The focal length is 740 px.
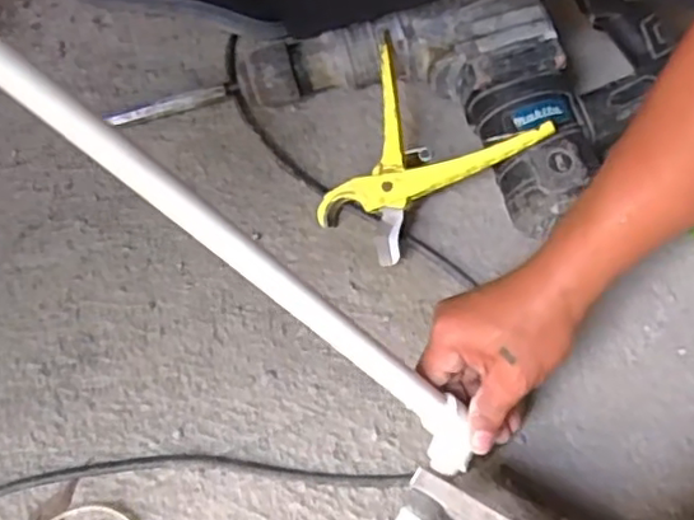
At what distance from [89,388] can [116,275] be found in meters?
0.098

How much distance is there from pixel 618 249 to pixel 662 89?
0.326 feet

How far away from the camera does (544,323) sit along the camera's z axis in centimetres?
48.9

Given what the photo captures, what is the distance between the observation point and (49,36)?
0.746 m

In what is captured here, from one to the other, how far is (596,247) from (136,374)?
0.380 m

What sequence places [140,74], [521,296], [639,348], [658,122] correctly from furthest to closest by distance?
[140,74]
[639,348]
[521,296]
[658,122]

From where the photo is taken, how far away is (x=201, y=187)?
68.2 centimetres

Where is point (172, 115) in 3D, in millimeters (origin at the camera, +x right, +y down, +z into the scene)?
(-167, -139, 695)

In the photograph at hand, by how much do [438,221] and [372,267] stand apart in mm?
74

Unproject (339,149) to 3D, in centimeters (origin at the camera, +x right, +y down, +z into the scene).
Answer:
(-0.7, -10.5, 69.6)

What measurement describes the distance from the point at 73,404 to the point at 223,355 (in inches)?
5.14

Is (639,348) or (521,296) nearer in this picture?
(521,296)

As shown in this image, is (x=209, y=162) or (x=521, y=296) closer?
(x=521, y=296)

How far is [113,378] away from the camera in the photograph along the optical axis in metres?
0.624

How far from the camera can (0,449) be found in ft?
1.974

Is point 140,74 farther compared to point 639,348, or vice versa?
point 140,74

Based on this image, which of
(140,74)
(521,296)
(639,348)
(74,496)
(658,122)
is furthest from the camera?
(140,74)

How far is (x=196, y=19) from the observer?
0.731 m

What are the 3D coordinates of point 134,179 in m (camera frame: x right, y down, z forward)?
(-0.118, -0.045, 0.405)

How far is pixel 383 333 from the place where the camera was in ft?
2.095

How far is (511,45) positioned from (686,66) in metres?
0.235

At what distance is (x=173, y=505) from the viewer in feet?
1.943

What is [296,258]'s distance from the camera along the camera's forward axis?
0.660m
